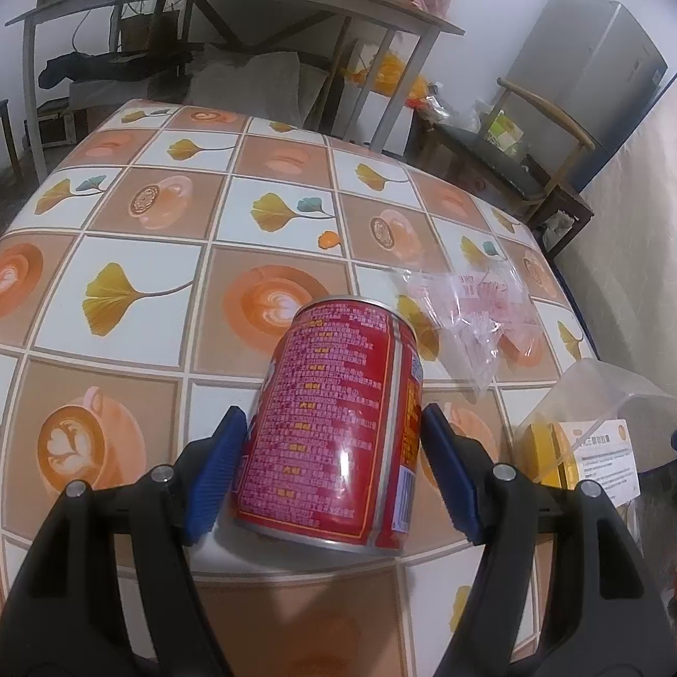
If the small orange scrap located at column 329, row 239 and the wooden chair located at column 556, row 112 swapped places, which way would the small orange scrap located at column 329, row 239 have to move across the image, right or left? right
Viewed from the camera, which direction does the small orange scrap located at column 329, row 239 move if it trades places with the wooden chair located at column 556, row 112: left or right? right
If this were one lens of a stereo pair, which would show the smaller disparity between left and right images: the red drink can located at column 333, row 432 or the wooden chair located at column 556, row 112? the wooden chair
With fake shallow focus locked on the nearest part of the scene, which of the small orange scrap located at column 329, row 239 or the red drink can located at column 333, row 432 would look softer? the small orange scrap
